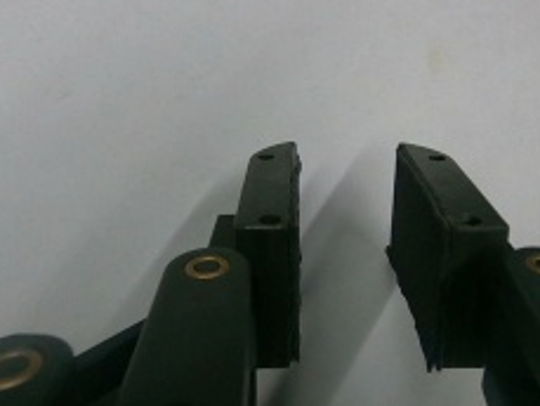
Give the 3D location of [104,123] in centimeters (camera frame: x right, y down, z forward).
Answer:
(-3.7, -1.8, 11.8)

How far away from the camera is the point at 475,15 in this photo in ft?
0.445

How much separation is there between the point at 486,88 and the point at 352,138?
0.040 metres

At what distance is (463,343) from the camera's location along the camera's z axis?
0.246 feet

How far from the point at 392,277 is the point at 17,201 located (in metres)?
0.081

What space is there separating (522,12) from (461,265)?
0.328 feet

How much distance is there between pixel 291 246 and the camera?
0.262ft

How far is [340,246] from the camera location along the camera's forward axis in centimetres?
11.2

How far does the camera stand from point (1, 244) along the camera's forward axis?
0.108m

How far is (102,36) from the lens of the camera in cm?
12.6

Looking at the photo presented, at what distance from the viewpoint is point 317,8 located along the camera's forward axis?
0.133 m

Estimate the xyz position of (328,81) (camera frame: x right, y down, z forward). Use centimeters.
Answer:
(1.5, -3.0, 12.6)

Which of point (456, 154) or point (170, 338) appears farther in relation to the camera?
point (456, 154)

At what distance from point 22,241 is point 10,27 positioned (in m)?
0.053

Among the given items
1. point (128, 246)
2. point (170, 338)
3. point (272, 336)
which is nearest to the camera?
point (170, 338)

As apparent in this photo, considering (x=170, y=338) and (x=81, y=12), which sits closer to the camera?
(x=170, y=338)

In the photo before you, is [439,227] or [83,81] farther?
[83,81]

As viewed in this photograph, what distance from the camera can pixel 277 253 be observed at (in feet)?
0.257

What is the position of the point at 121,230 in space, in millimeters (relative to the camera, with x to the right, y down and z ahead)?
(-31, 6, 110)

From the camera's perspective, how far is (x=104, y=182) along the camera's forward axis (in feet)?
0.373

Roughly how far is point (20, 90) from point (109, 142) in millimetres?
24

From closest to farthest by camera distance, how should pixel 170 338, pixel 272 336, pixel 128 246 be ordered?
pixel 170 338, pixel 272 336, pixel 128 246

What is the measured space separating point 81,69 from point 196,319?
0.081 meters
